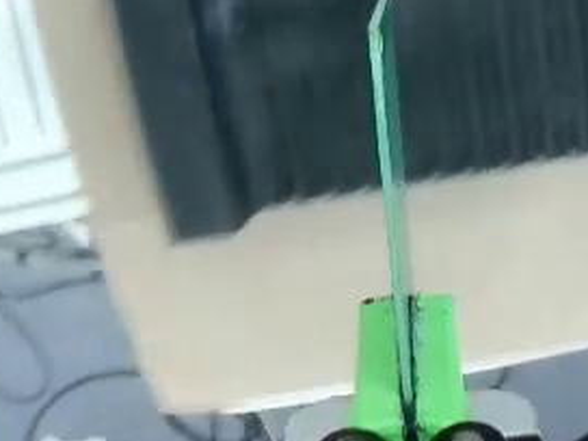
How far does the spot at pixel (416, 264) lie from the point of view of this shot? Close to 380 mm.
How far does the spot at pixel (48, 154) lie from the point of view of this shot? Close to 519 mm.
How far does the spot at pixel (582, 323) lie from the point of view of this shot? Close to 393 mm.
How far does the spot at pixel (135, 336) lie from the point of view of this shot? Close to 404 mm.
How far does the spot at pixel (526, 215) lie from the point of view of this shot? Close to 367 mm.
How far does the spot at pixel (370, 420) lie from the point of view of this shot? Close to 116 mm.
